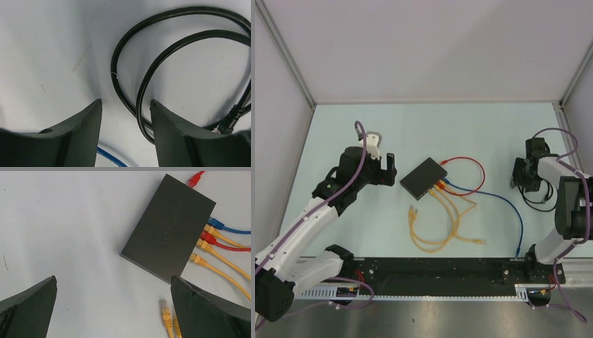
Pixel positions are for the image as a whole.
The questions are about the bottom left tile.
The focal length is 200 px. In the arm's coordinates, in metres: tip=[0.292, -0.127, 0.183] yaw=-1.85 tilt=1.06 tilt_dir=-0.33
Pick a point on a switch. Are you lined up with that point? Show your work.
Switch: pixel (168, 227)
Spot straight below the gripper: (105, 286)
Offset right in the image ≈ 0.100 m
Offset up in the image ≈ 0.092 m
Image right, in the arm's axes = (cos(yaw), sin(yaw)) = (cos(-1.85), sin(-1.85)) = (-0.276, -0.961)
Image up, in the arm's axes = (-sin(yaw), cos(yaw)) = (0.961, -0.276)
Move = offset right × image right + offset up × image up = 0.100 × (-0.276, -0.961) + 0.092 × (0.961, -0.276) = (0.061, -0.121) m
Target = tip + move = (0.292, -0.127) + (0.061, -0.121) = (0.353, -0.248) m
Length of the move = √(0.061² + (-0.121)²) = 0.136 m
Lined up (within 0.02 m)? 0.136 ≥ 0.02, so no
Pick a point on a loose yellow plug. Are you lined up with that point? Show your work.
Loose yellow plug: pixel (165, 308)
Spot straight below the gripper: (105, 286)
Offset right in the image ≈ 0.096 m
Offset up in the image ≈ -0.037 m
Image right, in the arm's axes = (cos(yaw), sin(yaw)) = (cos(-1.85), sin(-1.85)) = (-0.276, -0.961)
Image up, in the arm's axes = (-sin(yaw), cos(yaw)) = (0.961, -0.276)
Move = offset right × image right + offset up × image up = 0.096 × (-0.276, -0.961) + (-0.037) × (0.961, -0.276) = (-0.062, -0.082) m
Target = tip + move = (0.292, -0.127) + (-0.062, -0.082) = (0.230, -0.209) m
Length of the move = √((-0.062)² + (-0.082)²) = 0.103 m
Lined up (within 0.02 m)? 0.103 ≥ 0.02, so no
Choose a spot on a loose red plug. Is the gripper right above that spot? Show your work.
Loose red plug: pixel (194, 181)
Spot straight below the gripper: (105, 286)
Offset right in the image ≈ 0.157 m
Offset up in the image ≈ 0.182 m
Image right, in the arm's axes = (cos(yaw), sin(yaw)) = (cos(-1.85), sin(-1.85)) = (-0.276, -0.961)
Image up, in the arm's axes = (-sin(yaw), cos(yaw)) = (0.961, -0.276)
Move = offset right × image right + offset up × image up = 0.157 × (-0.276, -0.961) + 0.182 × (0.961, -0.276) = (0.132, -0.201) m
Target = tip + move = (0.292, -0.127) + (0.132, -0.201) = (0.424, -0.328) m
Length of the move = √(0.132² + (-0.201)²) = 0.240 m
Lined up (within 0.02 m)? 0.240 ≥ 0.02, so no
